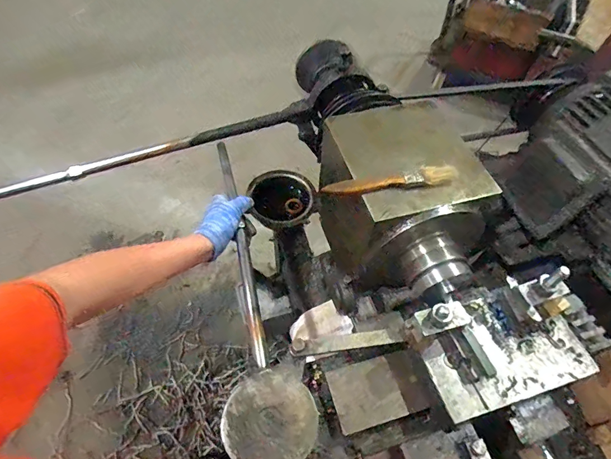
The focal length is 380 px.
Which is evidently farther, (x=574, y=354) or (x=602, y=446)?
(x=602, y=446)

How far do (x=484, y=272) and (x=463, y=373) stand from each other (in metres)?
0.272

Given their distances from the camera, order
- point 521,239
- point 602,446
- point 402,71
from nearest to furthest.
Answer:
1. point 602,446
2. point 521,239
3. point 402,71

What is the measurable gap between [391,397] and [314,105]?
44.3 cm

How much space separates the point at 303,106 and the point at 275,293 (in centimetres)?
34.3

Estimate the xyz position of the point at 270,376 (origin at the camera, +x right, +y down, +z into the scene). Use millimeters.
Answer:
(-40, 166, 429)

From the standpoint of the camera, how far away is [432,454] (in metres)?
0.408

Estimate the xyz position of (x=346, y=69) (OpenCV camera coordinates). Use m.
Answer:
(0.064, -0.250, 0.593)

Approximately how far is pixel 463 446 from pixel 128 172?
597 millimetres

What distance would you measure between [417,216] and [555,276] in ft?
0.508

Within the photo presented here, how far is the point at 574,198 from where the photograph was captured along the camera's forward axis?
1.704 ft

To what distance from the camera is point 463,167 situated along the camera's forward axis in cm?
43.2

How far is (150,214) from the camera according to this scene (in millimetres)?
748

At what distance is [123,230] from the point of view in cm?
76.2

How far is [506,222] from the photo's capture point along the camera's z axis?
25.30 inches

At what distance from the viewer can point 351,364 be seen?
44.5 centimetres

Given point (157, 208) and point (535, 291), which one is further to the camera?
point (157, 208)

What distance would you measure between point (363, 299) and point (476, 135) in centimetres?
34.9

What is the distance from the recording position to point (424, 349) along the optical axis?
1.366 feet

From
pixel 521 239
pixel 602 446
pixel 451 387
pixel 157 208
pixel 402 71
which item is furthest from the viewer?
pixel 402 71

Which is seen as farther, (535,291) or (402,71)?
(402,71)

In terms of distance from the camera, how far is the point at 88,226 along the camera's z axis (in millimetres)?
721

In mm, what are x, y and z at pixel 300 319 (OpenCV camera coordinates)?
(-9, 158, 665)
